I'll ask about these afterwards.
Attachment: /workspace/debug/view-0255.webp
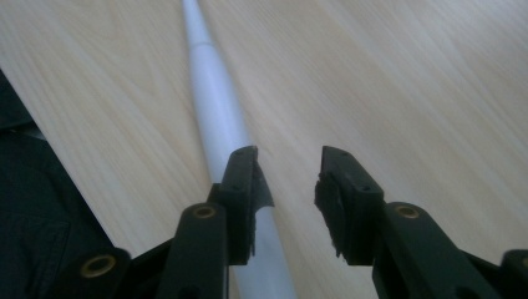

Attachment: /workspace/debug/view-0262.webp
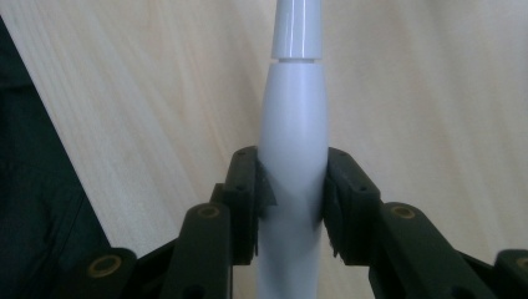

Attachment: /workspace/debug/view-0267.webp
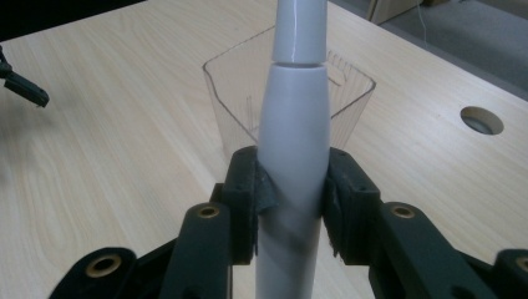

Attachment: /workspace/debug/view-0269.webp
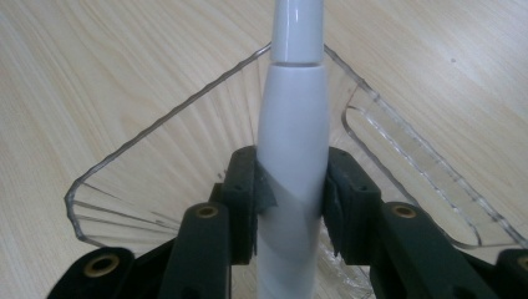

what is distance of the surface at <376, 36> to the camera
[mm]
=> 232 mm
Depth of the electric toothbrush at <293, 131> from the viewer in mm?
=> 82 mm
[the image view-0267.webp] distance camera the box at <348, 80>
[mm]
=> 213 mm
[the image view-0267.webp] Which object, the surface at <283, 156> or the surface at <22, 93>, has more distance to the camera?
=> the surface at <22, 93>
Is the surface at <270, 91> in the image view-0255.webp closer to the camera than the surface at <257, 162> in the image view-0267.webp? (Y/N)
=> N
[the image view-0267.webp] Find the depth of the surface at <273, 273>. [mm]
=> 101 mm
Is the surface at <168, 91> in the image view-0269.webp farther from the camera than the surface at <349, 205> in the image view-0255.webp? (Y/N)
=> Y
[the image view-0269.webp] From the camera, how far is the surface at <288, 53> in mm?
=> 79 mm
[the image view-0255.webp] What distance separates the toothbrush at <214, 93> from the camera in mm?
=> 151 mm
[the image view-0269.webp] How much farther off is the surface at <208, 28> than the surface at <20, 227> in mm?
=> 59 mm
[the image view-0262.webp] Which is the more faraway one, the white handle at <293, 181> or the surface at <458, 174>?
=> the surface at <458, 174>
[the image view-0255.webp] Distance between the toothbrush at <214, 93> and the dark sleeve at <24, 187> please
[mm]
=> 162 mm
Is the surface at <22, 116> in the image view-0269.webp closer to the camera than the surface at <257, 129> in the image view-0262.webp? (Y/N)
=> N
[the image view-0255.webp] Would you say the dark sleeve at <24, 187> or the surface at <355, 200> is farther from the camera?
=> the dark sleeve at <24, 187>
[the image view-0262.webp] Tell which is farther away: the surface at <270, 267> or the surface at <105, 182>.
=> the surface at <105, 182>
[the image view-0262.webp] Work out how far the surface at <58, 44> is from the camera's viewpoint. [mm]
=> 137 mm
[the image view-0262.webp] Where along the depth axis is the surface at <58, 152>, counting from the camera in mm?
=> 193 mm
